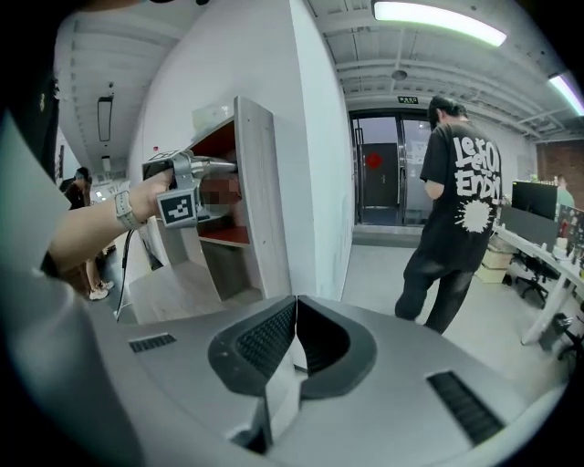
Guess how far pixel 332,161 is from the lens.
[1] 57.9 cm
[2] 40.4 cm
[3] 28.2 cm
1
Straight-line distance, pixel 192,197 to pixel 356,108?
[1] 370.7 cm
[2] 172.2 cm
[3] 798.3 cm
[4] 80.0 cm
1
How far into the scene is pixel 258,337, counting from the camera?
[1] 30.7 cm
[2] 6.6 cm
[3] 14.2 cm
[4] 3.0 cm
2
